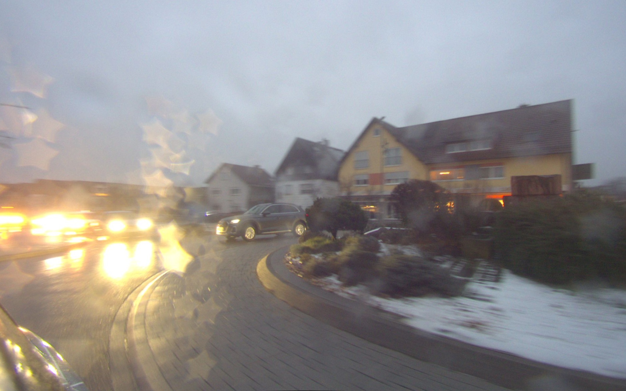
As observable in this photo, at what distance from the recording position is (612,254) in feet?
14.8

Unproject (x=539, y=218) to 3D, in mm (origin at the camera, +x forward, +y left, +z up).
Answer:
(5345, -3795, -384)

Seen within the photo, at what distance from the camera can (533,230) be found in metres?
5.21

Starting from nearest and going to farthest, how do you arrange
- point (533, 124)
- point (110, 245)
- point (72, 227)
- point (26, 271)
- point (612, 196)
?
point (612, 196), point (26, 271), point (110, 245), point (72, 227), point (533, 124)

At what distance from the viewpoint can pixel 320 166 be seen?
46.8m

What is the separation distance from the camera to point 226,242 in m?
14.2

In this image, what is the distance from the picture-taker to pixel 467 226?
6.43 metres

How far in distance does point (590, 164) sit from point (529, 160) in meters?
5.40

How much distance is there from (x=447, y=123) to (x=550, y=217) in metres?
37.2

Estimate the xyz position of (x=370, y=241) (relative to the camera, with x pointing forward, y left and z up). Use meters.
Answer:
(7.10, -1.35, -1.00)

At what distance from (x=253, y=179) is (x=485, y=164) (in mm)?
37414

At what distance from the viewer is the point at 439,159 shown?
34.2 meters

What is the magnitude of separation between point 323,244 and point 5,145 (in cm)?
2445

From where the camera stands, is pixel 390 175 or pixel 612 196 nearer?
pixel 612 196

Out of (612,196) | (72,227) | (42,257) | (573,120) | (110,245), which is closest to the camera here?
(612,196)

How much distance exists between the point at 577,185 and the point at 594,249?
9.65 ft

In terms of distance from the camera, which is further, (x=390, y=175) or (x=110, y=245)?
(x=390, y=175)

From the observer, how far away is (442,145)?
35927 mm

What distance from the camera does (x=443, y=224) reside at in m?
6.69

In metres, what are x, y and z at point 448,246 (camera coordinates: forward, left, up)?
(5.92, -2.55, -0.92)

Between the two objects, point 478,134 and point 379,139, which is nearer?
point 478,134

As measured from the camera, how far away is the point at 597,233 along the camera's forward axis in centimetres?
466

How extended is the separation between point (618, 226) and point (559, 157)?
2895 centimetres
